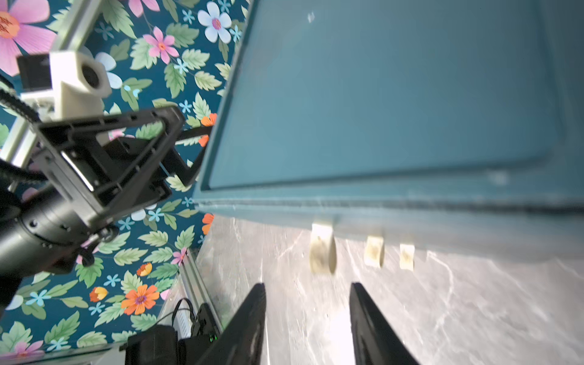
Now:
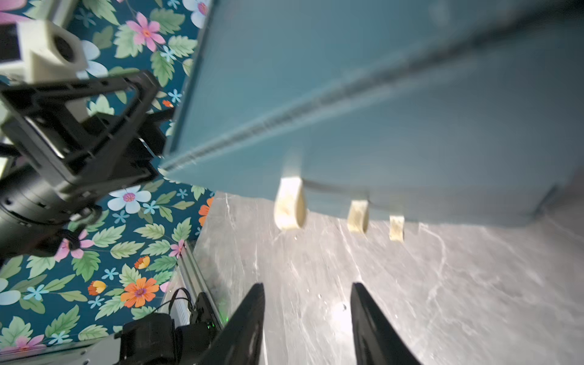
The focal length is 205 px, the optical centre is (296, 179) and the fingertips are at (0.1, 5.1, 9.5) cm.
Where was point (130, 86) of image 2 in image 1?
[157, 120]
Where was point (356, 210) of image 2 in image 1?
[372, 245]
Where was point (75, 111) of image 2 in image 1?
[101, 139]
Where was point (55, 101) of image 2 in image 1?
[88, 135]
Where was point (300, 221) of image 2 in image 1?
[332, 269]
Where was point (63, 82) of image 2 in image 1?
[96, 118]
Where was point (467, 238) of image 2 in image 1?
[475, 270]
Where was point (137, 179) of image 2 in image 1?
[155, 200]
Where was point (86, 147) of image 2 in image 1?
[115, 180]
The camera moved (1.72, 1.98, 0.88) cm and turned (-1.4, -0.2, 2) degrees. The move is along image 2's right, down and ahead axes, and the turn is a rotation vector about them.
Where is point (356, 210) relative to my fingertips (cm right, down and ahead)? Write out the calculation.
Match in image 1: (372, 245)
Lens distortion: small, but non-square pixels can throw off triangulation
Depth by eye ~ 14.5 cm
Right of the camera = (x - centre x) * depth / focal length = (356 - 296) * 14.5 / 205 = 4.2 cm
Down from the camera = (y - centre y) * depth / focal length = (210 - 179) * 14.5 / 205 = 2.2 cm
From the fingertips = (right, down, depth) - fingertips = (4.2, 2.2, 14.5) - (0.1, 5.1, 9.5) = (4.1, -2.9, 5.0) cm
Between the fingers? no
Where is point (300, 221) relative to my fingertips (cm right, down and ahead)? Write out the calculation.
Match in image 1: (332, 269)
Lens distortion: small, but non-square pixels can throw off triangulation
Depth by eye ~ 8.4 cm
Right of the camera = (x - centre x) * depth / focal length = (300 - 296) * 8.4 / 205 = 0.2 cm
Down from the camera = (y - centre y) * depth / focal length = (221 - 179) * 8.4 / 205 = 1.7 cm
From the fingertips = (right, down, depth) - fingertips = (0.2, 1.7, 8.4) - (0.1, 5.1, 9.5) = (0.1, -3.4, -1.1) cm
Between the fingers? no
